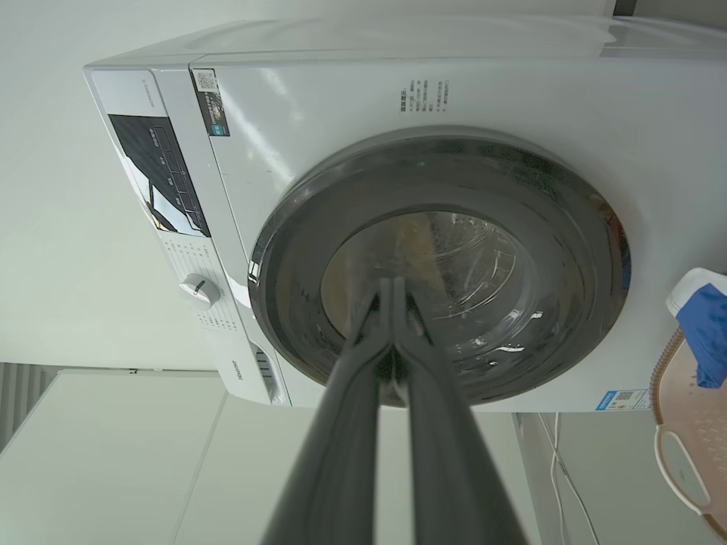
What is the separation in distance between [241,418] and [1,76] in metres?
1.31

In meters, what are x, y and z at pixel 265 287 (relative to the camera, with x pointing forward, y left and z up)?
(0.481, 0.124, -0.018)

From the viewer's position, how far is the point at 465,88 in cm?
35.3

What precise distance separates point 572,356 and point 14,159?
1.49 meters

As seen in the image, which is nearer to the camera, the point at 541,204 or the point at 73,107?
the point at 541,204

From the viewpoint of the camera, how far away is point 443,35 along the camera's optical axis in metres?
0.49

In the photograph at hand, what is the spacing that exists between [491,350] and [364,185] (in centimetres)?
37.0

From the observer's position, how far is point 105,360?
67.62 inches

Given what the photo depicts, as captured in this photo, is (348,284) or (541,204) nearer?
(541,204)

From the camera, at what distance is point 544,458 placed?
1.30 m

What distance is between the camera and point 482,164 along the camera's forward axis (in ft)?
1.15

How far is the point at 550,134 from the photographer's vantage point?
14.72 inches

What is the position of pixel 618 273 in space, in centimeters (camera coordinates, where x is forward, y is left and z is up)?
(42.5, -30.5, -0.1)

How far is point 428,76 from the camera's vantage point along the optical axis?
0.35m

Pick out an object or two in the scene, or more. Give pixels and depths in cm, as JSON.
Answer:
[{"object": "door", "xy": [588, 250], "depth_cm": 41.2}]

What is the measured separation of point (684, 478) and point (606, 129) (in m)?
0.46

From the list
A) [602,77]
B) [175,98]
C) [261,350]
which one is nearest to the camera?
[602,77]

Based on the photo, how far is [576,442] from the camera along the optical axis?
3.556ft
